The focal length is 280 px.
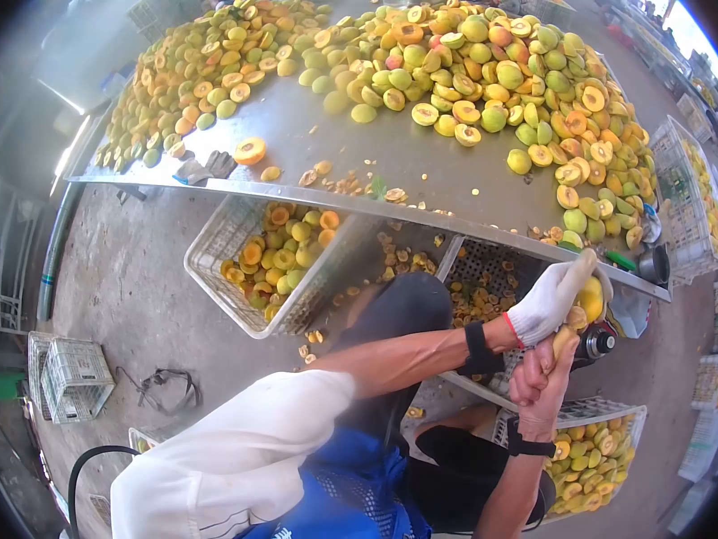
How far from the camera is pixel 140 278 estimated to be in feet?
3.384

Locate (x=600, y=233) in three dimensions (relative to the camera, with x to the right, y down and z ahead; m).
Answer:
(0.549, -0.083, 0.443)

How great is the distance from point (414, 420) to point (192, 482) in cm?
81.0

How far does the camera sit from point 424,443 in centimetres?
69.8

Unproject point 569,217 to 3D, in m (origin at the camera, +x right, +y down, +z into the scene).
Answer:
(0.443, -0.109, 0.448)

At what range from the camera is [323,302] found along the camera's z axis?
861mm

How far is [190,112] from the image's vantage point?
624mm

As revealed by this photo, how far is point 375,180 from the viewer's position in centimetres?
51.8

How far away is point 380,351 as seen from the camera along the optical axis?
326mm

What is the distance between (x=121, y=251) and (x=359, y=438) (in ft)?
5.006

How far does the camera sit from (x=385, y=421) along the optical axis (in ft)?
1.349

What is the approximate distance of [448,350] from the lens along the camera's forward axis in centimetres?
30.0

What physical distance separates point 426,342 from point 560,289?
168mm

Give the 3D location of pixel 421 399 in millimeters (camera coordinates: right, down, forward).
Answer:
(201, 414, 799)

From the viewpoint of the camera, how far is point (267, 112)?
625 mm

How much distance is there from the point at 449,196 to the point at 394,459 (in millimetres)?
492
